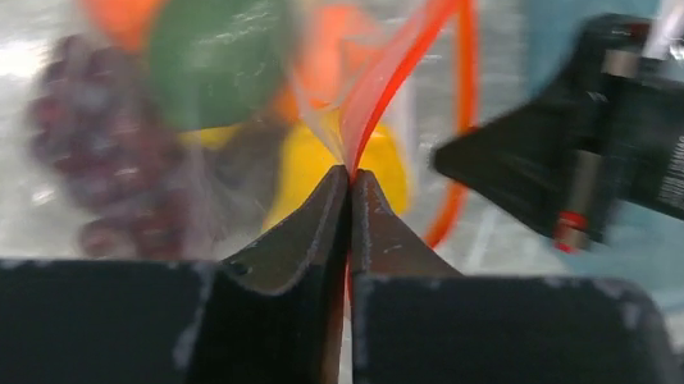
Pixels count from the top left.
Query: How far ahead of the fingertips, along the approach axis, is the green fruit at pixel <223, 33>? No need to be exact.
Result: 11cm
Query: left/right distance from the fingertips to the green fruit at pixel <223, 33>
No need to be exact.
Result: left by 7cm
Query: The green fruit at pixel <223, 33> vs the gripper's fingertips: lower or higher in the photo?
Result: higher
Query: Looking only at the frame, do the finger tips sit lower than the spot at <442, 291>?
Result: no
